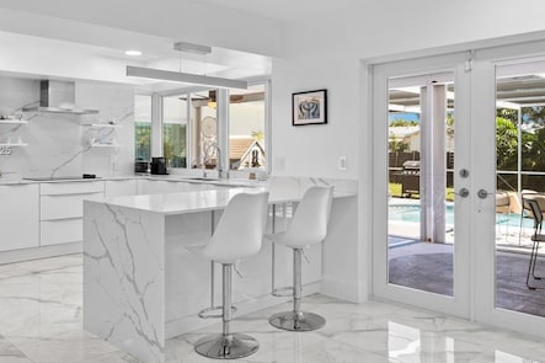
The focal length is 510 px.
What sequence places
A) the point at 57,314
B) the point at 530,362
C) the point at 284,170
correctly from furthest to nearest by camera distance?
the point at 284,170, the point at 57,314, the point at 530,362

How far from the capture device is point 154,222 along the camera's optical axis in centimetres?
285

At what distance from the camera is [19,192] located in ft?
17.5

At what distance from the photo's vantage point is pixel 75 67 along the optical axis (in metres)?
5.87

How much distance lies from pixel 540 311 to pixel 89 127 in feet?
17.5

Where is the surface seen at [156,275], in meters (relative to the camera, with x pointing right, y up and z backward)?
(-0.64, -0.52, -2.85)

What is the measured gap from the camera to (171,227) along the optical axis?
331cm

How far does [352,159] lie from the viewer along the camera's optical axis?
13.5 ft

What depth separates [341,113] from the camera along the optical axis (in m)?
4.17

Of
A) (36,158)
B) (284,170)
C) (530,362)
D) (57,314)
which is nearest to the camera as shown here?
(530,362)

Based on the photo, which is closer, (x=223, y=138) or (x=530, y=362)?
(x=530, y=362)

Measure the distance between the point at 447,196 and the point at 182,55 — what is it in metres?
3.07

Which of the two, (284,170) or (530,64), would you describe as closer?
(530,64)

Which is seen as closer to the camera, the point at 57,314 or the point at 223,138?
the point at 57,314

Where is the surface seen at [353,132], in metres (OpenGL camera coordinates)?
(0.64, 0.39, -4.10)

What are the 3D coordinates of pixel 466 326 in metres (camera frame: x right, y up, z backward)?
(1.31, -0.98, -3.61)

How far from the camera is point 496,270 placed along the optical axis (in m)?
3.60

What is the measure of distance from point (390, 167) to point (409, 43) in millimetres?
972

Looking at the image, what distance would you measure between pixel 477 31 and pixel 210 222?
2182mm

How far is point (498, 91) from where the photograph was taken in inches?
137

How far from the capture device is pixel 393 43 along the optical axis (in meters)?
3.81

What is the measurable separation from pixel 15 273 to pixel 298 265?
301 centimetres

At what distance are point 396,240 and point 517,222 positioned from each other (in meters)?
0.92
